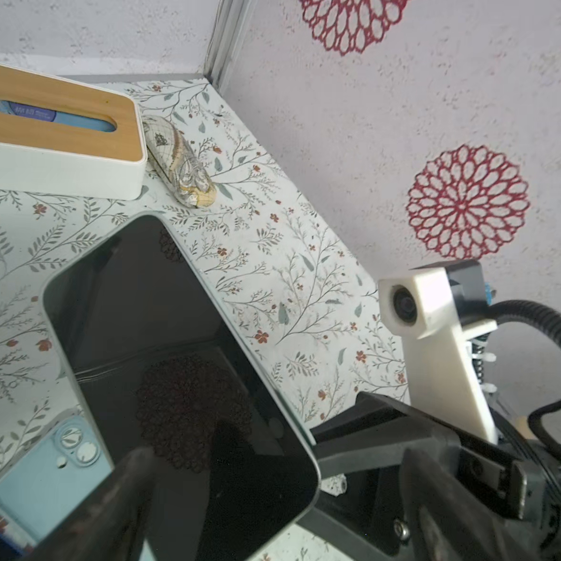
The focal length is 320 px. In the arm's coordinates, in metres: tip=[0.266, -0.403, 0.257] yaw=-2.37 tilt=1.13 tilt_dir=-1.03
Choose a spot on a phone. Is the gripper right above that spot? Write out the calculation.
Phone: at (170, 347)
Going straight down, the gripper lands at: (215, 486)
Offset right in the image ~ -0.030 m
Offset up in the image ~ 0.050 m
Image right, in the arm's axes = (cos(yaw), sin(yaw)) = (cos(-2.37), sin(-2.37)) = (-0.717, -0.697)
Image up, in the arm's axes = (-sin(yaw), cos(yaw)) = (0.697, -0.717)
Move = offset right * image right + offset up * image up = -0.030 * (-0.717, -0.697) + 0.050 * (0.697, -0.717) = (0.056, -0.015) m
Goal = tip + move = (0.266, -0.403) + (0.056, -0.015) = (0.322, -0.418) m
Distance to move = sqrt(0.056**2 + (-0.015)**2) = 0.058 m
Lined up (within 0.02 m)? 0.058 >= 0.02, so no
